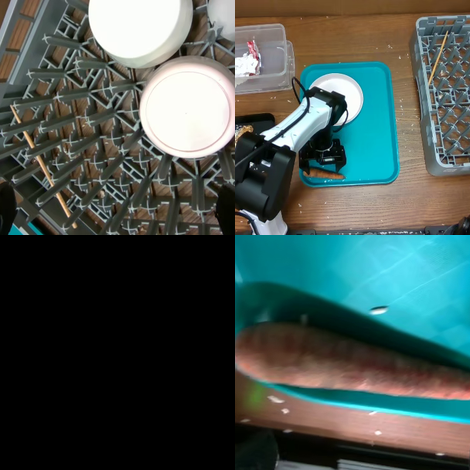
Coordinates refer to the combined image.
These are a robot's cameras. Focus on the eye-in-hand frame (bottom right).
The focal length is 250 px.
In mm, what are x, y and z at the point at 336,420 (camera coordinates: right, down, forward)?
(-13, 56, 210)

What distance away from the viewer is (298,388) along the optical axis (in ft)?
0.454

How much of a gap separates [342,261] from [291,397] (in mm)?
125

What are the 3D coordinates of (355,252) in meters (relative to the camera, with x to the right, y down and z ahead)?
(0.001, -0.034, 0.085)

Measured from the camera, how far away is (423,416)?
0.447ft

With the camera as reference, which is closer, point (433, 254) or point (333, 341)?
point (433, 254)

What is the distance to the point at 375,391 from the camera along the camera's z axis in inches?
4.51

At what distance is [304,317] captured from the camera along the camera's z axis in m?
0.114

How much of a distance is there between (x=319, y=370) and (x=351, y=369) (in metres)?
0.013

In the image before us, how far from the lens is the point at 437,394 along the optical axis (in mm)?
116

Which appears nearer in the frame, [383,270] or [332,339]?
[383,270]

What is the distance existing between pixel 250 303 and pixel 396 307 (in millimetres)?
61

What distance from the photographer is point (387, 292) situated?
3.74 inches

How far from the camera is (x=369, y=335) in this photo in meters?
0.115

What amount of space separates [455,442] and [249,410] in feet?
0.590

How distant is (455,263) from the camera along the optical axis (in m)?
0.080

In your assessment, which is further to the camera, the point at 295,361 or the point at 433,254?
the point at 295,361

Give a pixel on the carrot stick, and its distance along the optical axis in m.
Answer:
(357, 366), 0.107 m
